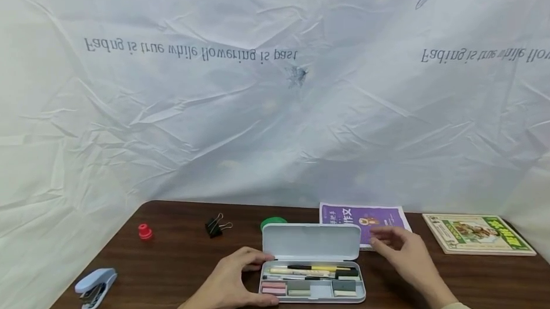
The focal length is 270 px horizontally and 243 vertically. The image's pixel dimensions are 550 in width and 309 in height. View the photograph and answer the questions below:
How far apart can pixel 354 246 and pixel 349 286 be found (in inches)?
3.40

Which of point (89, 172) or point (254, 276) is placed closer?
point (254, 276)

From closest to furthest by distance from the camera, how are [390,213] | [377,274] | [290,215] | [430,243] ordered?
[377,274], [430,243], [390,213], [290,215]

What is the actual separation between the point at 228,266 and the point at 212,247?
5.13 inches

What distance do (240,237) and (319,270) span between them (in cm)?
21.3

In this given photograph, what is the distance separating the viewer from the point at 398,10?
0.47 m

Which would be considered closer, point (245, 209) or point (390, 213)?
point (390, 213)

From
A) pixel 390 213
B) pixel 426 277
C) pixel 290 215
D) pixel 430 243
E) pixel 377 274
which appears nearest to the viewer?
pixel 426 277

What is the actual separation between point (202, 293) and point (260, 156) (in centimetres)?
33.6

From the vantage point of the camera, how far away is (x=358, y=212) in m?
0.70

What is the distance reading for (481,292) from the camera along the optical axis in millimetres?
504

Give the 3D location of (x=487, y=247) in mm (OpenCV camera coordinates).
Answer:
(492, 239, 580)

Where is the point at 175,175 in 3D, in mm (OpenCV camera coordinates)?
(-251, 60, 710)

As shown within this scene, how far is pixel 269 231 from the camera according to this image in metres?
0.56

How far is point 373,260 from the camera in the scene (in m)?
0.57

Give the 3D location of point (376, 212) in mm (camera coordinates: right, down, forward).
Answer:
(269, 172, 697)

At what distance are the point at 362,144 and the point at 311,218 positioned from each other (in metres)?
0.31

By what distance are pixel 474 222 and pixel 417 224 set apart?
154mm

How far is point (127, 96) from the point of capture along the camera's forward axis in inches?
23.09

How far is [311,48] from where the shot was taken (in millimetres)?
509

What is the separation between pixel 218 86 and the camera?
550 mm

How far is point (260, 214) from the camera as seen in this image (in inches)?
30.29
